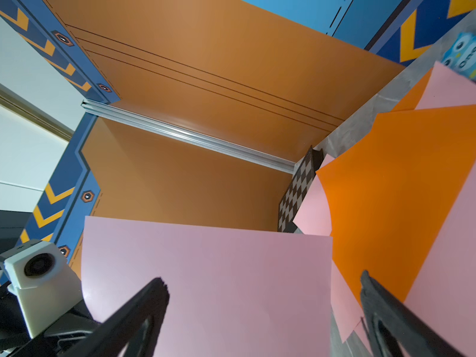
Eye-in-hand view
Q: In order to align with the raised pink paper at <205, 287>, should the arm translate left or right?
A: The raised pink paper at <205, 287>? left.
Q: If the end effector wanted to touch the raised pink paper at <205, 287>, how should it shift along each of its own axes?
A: The gripper should go 0.044 metres left, 0.053 metres down and 0.038 metres forward.
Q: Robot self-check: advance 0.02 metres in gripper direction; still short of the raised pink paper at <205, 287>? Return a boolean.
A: true
